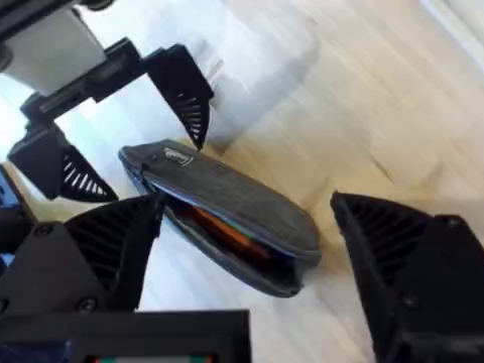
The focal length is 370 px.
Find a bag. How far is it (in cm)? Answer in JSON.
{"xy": [220, 197], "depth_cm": 34.9}
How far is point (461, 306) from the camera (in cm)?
10.6
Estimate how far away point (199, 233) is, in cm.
34.1
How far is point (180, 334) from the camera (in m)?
0.096
